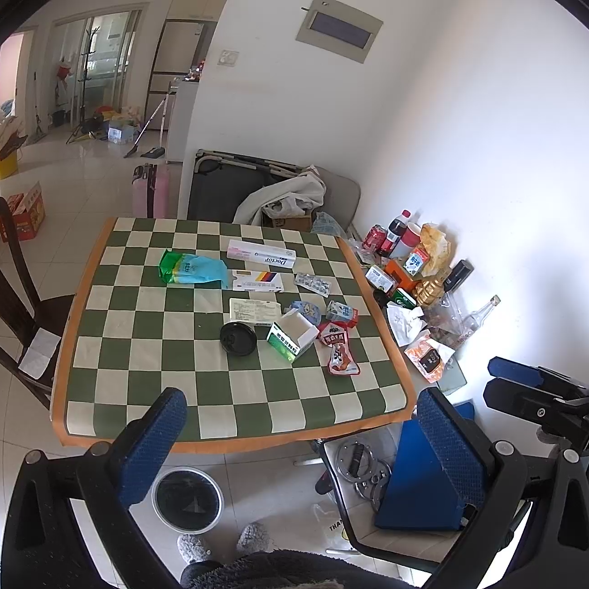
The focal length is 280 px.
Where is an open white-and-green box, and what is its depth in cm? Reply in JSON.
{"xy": [292, 338], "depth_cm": 60.7}
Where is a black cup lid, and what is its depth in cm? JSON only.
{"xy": [238, 339], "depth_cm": 63.8}
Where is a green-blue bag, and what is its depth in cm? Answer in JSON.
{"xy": [193, 268], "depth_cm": 69.0}
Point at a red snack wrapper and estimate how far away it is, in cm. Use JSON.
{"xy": [340, 349], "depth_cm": 72.0}
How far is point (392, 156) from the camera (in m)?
1.19
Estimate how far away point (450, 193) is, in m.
0.89
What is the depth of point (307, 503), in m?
1.04
